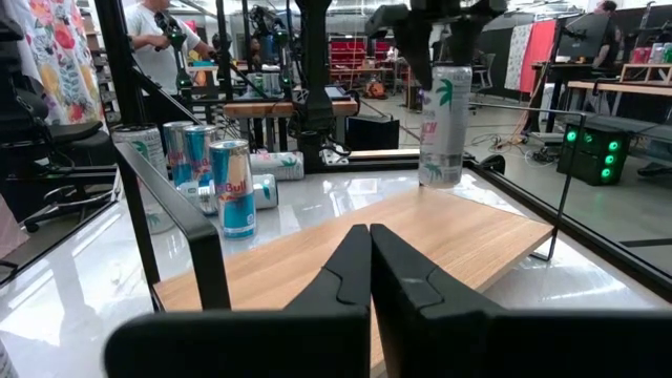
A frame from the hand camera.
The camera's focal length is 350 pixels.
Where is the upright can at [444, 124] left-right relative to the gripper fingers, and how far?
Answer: Right 127 mm
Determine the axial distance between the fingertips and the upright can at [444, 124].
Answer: 339 mm
